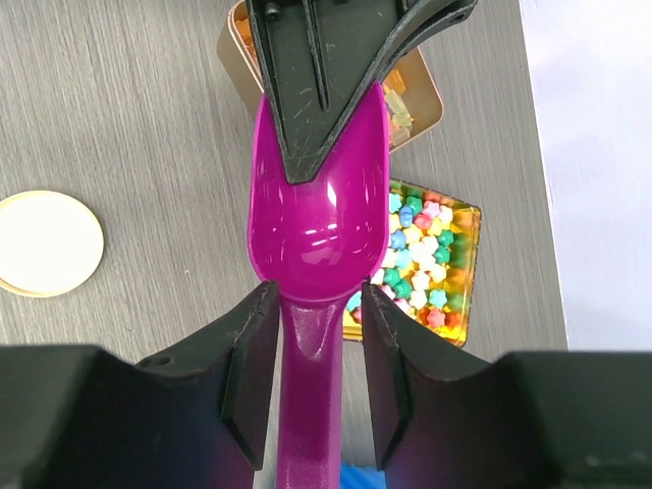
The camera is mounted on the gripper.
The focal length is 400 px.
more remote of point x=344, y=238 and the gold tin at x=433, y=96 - The gold tin at x=433, y=96
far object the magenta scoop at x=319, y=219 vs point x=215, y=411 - The magenta scoop at x=319, y=219
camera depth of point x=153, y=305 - 36.1 centimeters
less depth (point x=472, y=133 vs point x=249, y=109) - Point x=249, y=109
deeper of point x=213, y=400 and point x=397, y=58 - Point x=397, y=58
